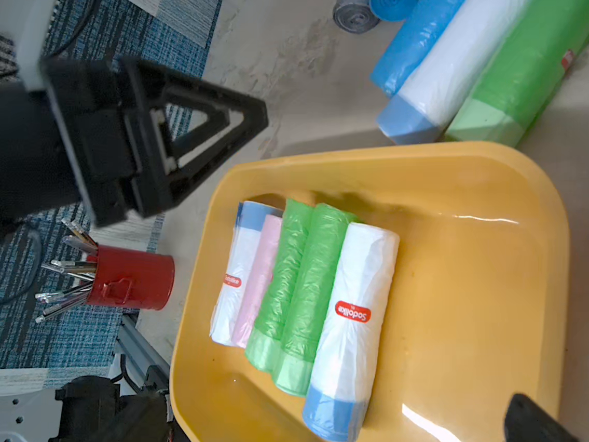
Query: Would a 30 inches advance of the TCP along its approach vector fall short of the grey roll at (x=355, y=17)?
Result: No.
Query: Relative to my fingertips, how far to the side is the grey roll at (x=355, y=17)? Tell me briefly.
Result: About 0.8 inches right, I think.
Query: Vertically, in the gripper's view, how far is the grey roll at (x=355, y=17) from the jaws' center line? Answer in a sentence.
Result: That's 3.9 inches up, gripper frame.
